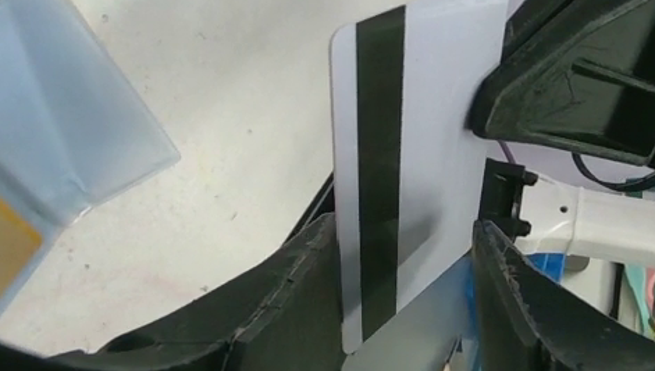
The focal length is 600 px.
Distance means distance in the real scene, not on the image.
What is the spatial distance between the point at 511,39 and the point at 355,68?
56mm

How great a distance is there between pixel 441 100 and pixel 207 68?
0.27 metres

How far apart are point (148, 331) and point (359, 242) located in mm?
57

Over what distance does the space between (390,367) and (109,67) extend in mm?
432

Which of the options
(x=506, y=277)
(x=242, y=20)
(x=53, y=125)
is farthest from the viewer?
(x=242, y=20)

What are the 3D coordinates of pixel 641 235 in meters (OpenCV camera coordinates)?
(0.260, 0.042, 0.466)

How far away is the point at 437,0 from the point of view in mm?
117

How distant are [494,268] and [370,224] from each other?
0.04 meters

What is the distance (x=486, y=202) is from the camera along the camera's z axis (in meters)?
0.49

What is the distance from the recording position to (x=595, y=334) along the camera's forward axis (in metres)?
0.07

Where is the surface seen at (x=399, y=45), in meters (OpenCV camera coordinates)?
(0.014, -0.027, 0.114)

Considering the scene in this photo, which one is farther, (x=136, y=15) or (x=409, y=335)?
(x=409, y=335)

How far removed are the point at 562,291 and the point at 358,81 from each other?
0.170 feet

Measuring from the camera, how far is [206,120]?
384 mm

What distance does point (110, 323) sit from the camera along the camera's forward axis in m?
0.33

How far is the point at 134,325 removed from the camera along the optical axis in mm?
347

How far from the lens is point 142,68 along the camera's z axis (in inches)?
13.32

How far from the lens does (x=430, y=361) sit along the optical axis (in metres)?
0.72

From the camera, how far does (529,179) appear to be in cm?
49.4

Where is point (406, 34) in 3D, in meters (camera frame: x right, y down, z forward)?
(0.015, -0.029, 0.114)

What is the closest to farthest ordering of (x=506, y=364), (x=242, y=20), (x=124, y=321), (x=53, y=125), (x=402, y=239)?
(x=506, y=364)
(x=402, y=239)
(x=53, y=125)
(x=124, y=321)
(x=242, y=20)

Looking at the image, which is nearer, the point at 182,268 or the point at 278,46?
the point at 182,268

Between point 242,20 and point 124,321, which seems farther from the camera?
point 242,20
